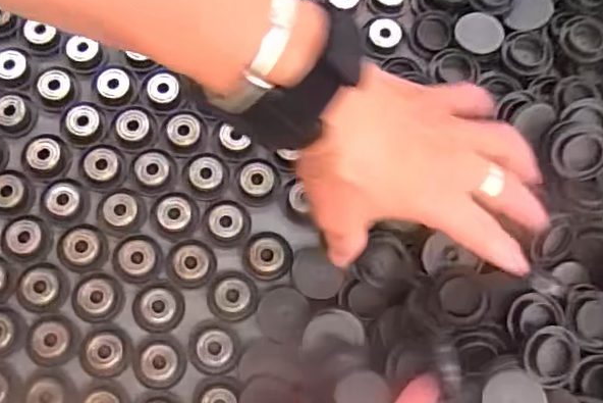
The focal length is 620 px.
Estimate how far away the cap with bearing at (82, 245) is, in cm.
39.1
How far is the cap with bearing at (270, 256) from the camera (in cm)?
39.6
